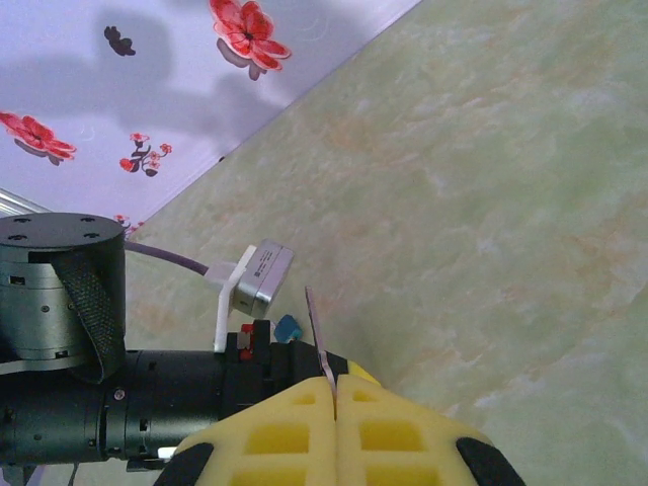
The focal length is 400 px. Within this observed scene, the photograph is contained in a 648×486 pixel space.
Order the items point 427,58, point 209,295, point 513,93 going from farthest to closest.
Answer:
point 209,295 > point 427,58 > point 513,93

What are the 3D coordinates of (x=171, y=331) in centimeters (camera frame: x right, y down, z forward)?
(-20.8, 11.8, 52.7)

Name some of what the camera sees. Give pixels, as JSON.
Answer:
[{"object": "key", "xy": [315, 329]}]

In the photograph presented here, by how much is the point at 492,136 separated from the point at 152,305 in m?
0.531

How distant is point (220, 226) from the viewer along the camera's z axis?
1.870 feet

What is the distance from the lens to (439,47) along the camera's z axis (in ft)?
1.335

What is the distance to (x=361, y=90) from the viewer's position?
18.67 inches

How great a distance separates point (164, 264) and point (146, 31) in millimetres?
342

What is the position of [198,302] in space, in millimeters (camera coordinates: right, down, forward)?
(-166, 76, 511)

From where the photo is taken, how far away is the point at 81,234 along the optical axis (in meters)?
0.172

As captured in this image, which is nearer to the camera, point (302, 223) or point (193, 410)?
point (193, 410)

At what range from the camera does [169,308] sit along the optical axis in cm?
56.2

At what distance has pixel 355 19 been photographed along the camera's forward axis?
19.49 inches

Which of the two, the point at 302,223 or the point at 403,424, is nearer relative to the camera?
the point at 403,424

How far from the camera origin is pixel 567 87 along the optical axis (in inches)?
11.09

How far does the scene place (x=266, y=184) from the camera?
52.8 cm

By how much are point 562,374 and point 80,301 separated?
23.7 centimetres

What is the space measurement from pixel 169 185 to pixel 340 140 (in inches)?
16.90
